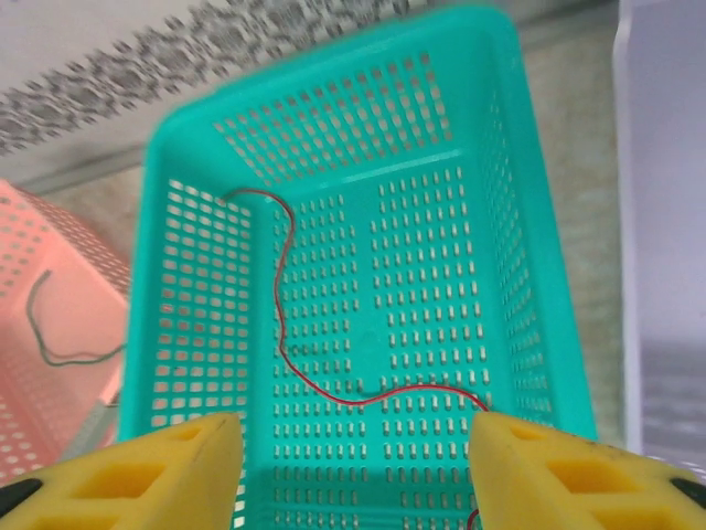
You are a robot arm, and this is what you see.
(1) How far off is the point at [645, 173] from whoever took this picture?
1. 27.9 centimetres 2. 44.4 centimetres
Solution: 1. 27.9 centimetres
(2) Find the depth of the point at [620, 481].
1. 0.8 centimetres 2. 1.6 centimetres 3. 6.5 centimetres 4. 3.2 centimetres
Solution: 3. 6.5 centimetres
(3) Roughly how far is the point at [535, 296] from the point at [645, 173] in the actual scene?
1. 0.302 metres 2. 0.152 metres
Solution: 2. 0.152 metres
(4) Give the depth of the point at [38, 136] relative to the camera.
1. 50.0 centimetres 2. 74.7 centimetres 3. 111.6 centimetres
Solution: 1. 50.0 centimetres
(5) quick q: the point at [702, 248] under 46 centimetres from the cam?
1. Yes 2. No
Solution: 1. Yes
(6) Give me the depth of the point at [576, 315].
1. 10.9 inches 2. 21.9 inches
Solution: 1. 10.9 inches
